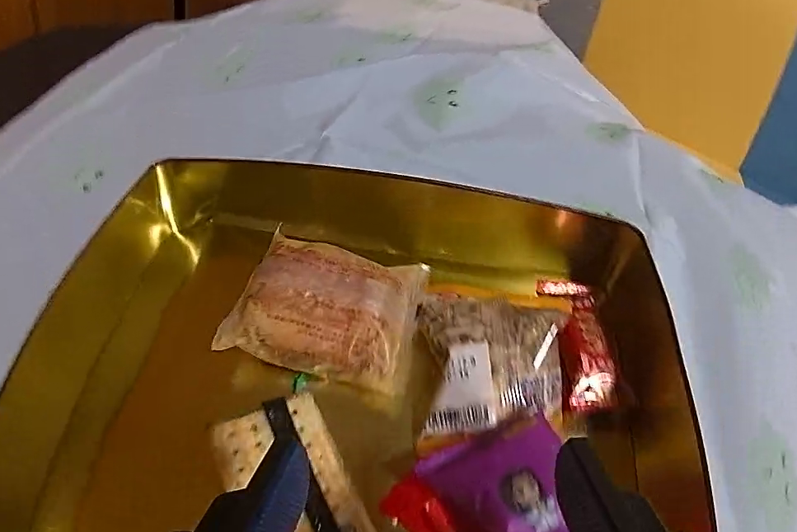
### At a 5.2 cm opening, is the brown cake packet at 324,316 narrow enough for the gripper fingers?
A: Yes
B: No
B

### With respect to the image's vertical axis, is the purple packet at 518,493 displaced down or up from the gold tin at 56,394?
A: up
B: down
B

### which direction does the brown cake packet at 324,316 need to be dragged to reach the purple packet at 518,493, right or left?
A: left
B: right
B

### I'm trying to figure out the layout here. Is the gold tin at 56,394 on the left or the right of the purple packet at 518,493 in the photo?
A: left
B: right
A

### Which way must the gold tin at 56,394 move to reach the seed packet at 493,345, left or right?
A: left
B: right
B

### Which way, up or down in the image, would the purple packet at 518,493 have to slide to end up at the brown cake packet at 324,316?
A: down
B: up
B

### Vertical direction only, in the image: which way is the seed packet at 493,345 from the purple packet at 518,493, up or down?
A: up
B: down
A

